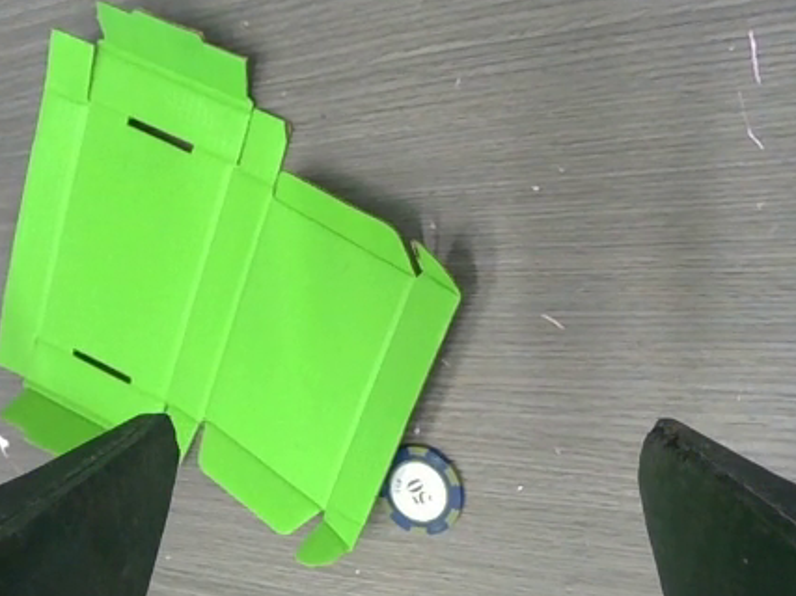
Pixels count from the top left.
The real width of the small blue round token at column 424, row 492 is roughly 4 centimetres.
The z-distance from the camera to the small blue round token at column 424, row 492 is 34 centimetres.
